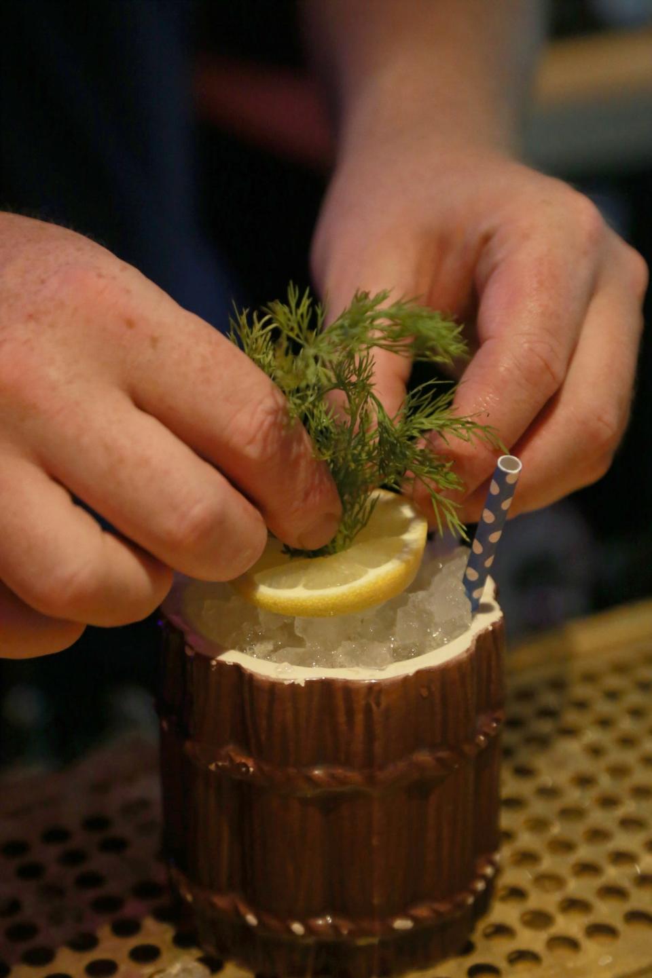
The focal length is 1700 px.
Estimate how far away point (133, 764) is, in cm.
53.3
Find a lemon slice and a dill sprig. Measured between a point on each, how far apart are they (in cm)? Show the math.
Lemon slice: at (343, 570), depth ≈ 42.9 cm
Dill sprig: at (357, 402), depth ≈ 43.6 cm
Gap across the image ≈ 4.3 cm
Depth gap = 43.6 − 42.9 = 0.7 cm
Distance = √(gap across the image² + depth gap²) = √(4.3² + 0.7²) = 4.4 cm
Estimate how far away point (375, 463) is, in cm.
44.4
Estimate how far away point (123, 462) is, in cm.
38.9
